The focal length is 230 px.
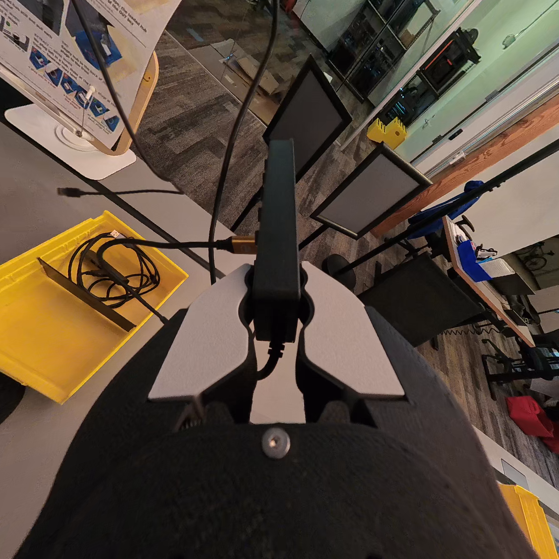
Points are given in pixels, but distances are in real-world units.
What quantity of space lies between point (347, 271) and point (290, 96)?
153.2cm

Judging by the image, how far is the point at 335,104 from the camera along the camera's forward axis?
72.1 centimetres

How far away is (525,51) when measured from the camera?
274.7 centimetres

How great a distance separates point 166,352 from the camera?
0.07m

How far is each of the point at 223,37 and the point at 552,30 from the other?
12.162 ft

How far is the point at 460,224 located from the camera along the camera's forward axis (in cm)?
284.5

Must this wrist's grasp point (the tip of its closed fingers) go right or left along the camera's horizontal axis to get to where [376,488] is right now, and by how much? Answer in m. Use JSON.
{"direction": "right", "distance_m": 0.019}

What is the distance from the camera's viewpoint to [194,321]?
0.09 metres

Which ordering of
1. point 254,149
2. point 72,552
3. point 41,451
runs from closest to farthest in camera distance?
1. point 72,552
2. point 41,451
3. point 254,149

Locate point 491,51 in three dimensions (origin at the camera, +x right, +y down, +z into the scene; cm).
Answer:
(330.2, -356.0, 365.6)

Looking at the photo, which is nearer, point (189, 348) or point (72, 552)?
point (72, 552)

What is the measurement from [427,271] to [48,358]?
4.028 ft

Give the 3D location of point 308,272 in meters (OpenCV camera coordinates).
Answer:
(0.015, -0.003, 0.117)

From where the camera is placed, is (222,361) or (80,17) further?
(80,17)

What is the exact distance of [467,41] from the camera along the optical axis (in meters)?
3.91

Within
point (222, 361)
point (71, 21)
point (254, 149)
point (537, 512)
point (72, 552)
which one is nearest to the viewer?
point (72, 552)

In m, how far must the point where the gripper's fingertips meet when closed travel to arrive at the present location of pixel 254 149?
2.53

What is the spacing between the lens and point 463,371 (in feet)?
9.48

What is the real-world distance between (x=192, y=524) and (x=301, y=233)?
2205mm

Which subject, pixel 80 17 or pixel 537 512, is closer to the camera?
pixel 80 17

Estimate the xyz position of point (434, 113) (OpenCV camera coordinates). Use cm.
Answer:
(273.2, -293.8, 414.1)

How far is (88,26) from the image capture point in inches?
15.70

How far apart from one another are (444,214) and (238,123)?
5.473 feet

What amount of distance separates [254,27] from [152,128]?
3.53m

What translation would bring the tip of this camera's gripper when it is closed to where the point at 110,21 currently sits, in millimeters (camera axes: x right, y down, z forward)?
(-286, -432, 253)

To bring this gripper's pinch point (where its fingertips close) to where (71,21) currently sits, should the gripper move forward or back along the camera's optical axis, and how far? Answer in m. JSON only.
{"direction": "forward", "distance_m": 0.257}

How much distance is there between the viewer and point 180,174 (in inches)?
65.65
